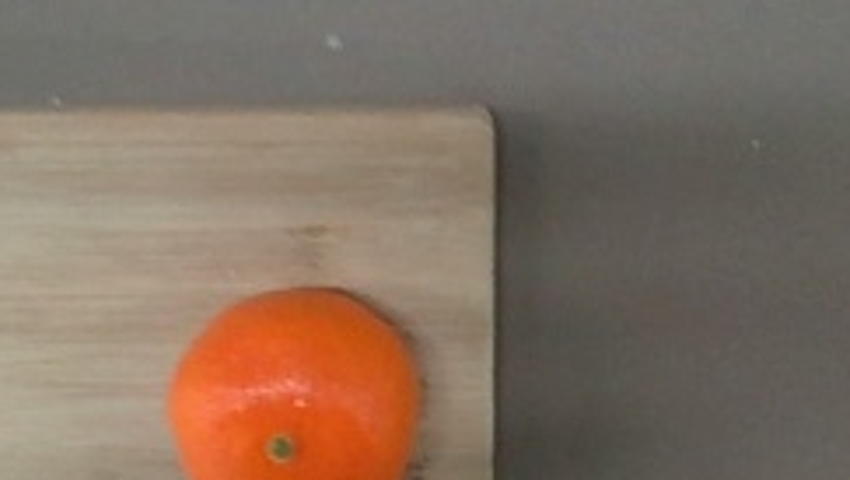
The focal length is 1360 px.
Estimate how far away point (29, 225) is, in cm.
42.1
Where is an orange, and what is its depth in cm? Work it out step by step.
Pixel: (295, 401)
Edges: (169, 411), (418, 411)
Span in pixels = 418 − 169 = 249 px
Actual span ≈ 7.2 cm
Distance from the camera = focal length × actual span / span in pixels = 1360 × 7.2 / 249 = 39.3 cm
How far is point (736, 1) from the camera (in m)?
0.407
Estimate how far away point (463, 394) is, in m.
0.441
